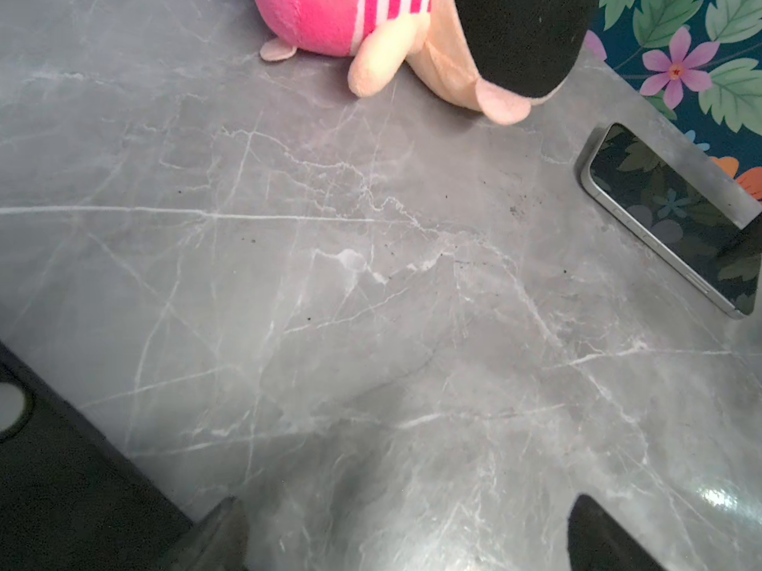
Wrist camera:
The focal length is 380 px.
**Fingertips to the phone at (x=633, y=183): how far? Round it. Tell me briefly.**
Something like 10 inches.

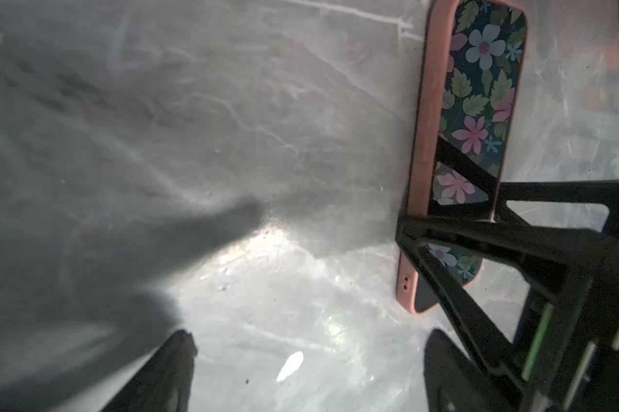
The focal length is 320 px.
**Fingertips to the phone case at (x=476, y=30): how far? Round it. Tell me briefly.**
Something like 6 inches.

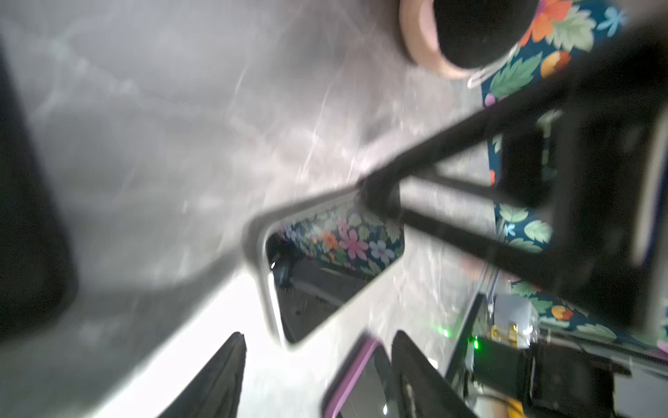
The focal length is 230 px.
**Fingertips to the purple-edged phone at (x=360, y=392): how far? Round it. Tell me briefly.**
Something like 5 inches.

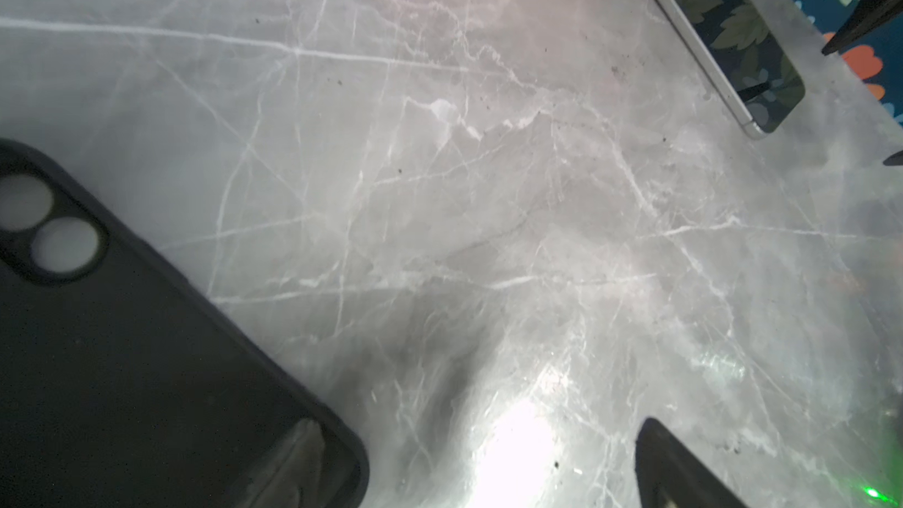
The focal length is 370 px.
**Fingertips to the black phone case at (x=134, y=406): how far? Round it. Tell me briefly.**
Something like 4 inches.

